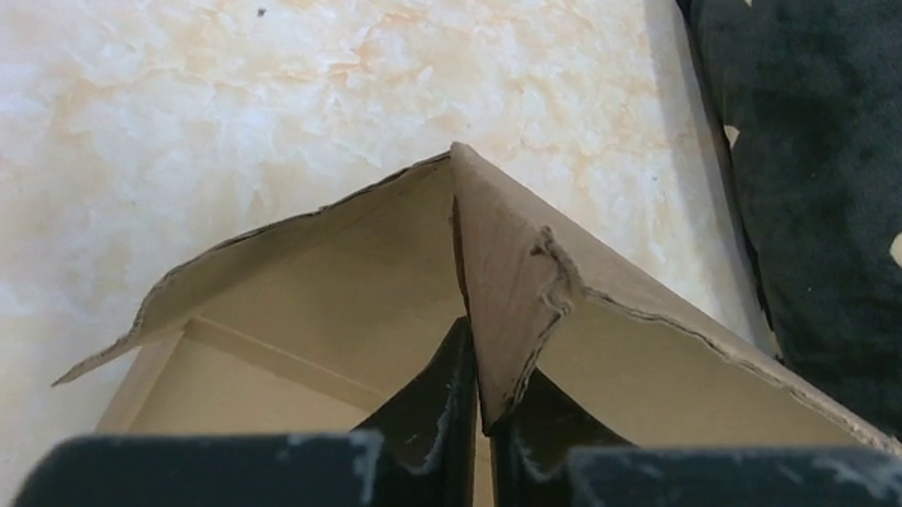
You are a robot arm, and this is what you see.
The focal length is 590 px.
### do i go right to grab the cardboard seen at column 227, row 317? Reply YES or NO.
NO

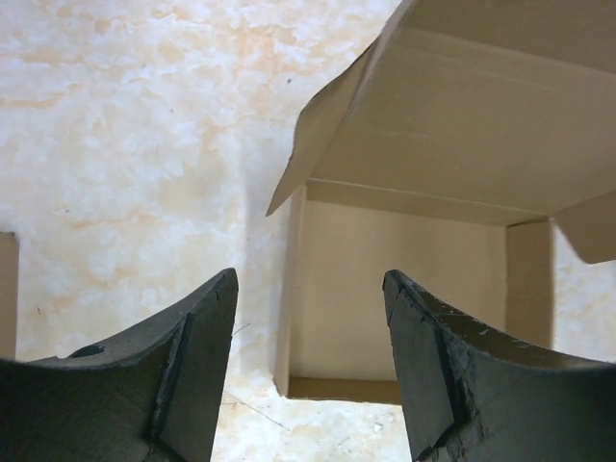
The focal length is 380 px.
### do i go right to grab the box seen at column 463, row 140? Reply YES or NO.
YES

